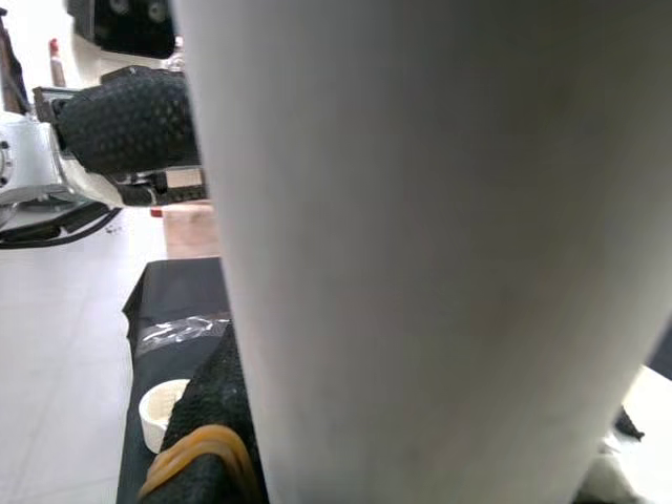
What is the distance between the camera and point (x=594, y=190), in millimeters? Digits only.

48

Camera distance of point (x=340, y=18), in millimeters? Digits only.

46

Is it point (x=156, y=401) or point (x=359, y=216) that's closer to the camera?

point (x=359, y=216)

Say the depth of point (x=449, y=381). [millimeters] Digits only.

52

